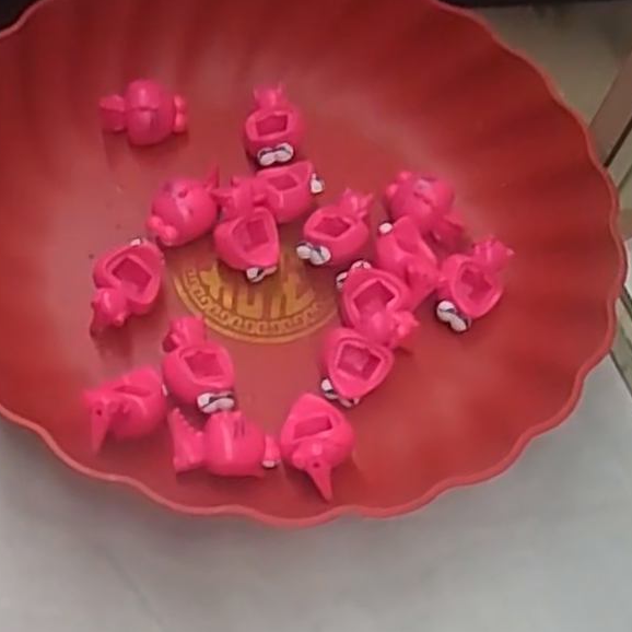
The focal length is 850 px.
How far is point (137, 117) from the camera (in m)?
0.351
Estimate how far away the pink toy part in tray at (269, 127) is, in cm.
35.4
